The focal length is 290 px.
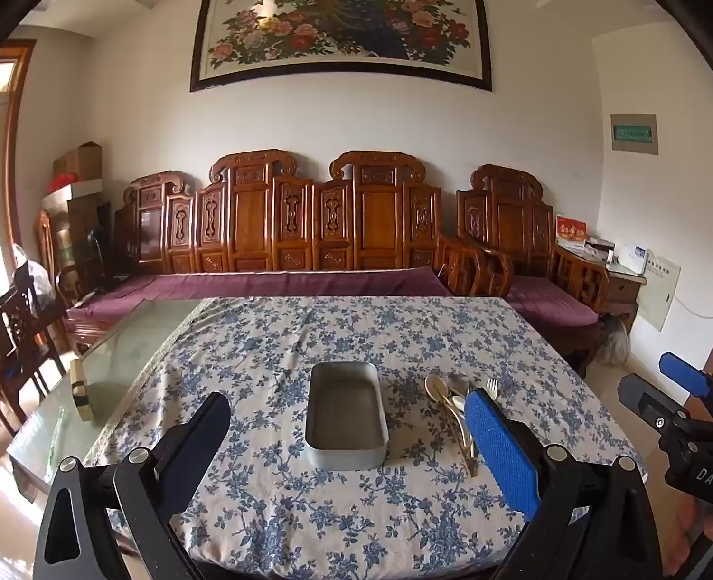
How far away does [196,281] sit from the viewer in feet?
4.578

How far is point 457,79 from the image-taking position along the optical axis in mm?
1317

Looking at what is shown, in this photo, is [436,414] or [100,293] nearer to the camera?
[436,414]

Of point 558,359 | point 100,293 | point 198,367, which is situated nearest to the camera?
point 198,367

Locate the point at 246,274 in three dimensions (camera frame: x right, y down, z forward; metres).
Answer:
(-0.585, -0.087, 1.477)

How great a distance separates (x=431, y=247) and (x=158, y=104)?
6.469 ft

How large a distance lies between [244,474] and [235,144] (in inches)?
65.43

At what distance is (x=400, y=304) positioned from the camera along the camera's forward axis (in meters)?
0.917

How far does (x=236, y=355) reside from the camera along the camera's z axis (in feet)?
2.093

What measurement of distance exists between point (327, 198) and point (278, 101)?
66.5 cm

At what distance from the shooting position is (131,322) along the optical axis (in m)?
0.750

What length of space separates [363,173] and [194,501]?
155.3 centimetres

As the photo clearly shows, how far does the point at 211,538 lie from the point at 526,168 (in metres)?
2.108

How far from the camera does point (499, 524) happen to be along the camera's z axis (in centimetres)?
26.8

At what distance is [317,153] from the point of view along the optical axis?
4.907ft

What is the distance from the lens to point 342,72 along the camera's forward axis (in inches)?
52.13

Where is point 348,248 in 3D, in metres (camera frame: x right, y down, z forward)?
(-0.041, -0.222, 1.562)

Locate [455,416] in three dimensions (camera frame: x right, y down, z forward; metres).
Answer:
(0.183, 0.227, 0.474)

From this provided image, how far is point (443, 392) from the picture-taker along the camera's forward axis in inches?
20.73

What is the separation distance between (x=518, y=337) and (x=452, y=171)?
3.777ft

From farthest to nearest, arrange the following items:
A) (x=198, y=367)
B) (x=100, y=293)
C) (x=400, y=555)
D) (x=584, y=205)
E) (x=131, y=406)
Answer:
(x=584, y=205) → (x=100, y=293) → (x=198, y=367) → (x=131, y=406) → (x=400, y=555)

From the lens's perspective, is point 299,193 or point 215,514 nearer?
point 215,514

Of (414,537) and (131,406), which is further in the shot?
(131,406)
